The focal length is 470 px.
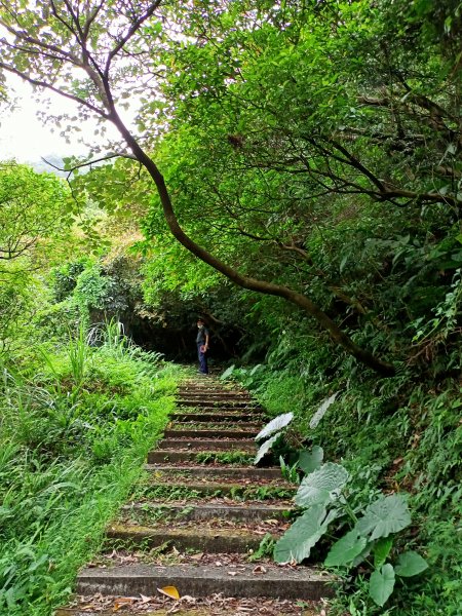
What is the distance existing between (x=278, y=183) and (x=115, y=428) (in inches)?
125

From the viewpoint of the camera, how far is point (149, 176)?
4.25 meters

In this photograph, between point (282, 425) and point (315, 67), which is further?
point (282, 425)

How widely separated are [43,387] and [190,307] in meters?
6.85

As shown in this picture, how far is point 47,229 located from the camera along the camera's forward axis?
19.8 feet

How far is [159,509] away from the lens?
3.52 meters

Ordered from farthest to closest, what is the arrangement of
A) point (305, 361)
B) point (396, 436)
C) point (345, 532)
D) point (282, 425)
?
point (305, 361) > point (282, 425) > point (396, 436) > point (345, 532)

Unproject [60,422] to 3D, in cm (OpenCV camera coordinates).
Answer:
(-189, 127, 521)

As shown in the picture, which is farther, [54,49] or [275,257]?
[275,257]

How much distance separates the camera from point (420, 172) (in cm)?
384

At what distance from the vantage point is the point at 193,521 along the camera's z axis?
3.45m

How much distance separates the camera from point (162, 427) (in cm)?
540

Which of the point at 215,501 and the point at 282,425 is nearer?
the point at 215,501

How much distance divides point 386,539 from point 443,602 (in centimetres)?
37

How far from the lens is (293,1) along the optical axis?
4043mm

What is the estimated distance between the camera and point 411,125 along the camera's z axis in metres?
3.97

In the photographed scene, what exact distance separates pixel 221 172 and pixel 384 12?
1.56m

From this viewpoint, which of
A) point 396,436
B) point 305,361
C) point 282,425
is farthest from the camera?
point 305,361

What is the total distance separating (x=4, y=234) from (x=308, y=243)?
379cm

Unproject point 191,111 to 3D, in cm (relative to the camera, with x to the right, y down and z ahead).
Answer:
(-29, -146, 349)

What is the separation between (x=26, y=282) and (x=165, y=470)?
3.32 metres

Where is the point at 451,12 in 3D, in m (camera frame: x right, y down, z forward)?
(1.04, -1.39, 2.22)

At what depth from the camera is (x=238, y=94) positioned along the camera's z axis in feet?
11.0
